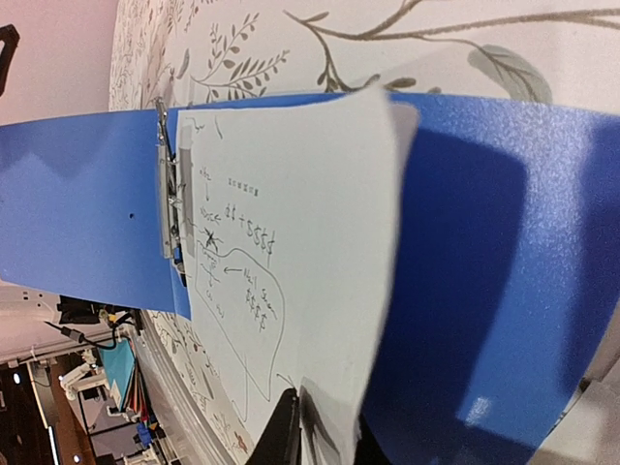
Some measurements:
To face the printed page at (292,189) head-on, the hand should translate 0.007 meters to the left and 0.055 meters up.
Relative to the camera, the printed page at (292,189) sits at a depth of 0.106 meters.
